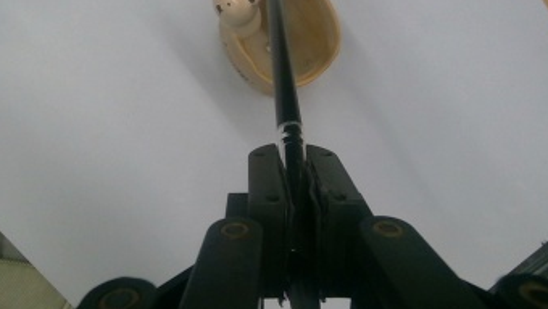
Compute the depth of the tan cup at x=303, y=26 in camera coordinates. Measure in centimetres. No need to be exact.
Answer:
28 cm
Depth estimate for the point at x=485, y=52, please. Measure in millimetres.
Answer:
324 mm
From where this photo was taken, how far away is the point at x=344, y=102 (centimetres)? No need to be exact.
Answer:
31 cm
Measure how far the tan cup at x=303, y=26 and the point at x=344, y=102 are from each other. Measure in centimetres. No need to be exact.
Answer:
7 cm
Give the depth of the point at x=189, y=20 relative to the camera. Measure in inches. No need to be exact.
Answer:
11 in
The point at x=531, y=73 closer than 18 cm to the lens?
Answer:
No
